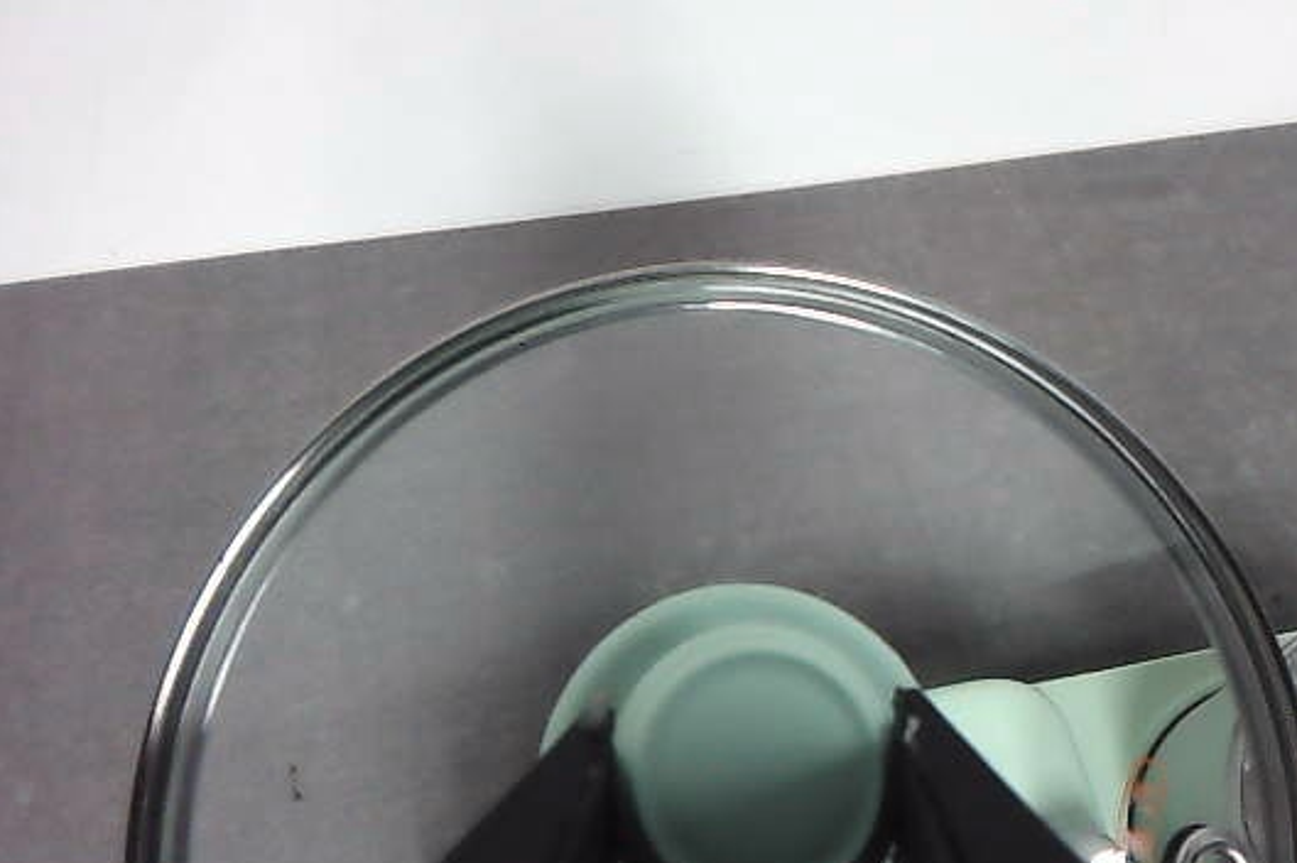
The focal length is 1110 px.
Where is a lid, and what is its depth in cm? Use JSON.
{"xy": [928, 511], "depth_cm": 55.4}
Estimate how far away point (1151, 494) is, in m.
0.168
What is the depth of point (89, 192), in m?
0.537
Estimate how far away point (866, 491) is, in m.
0.551
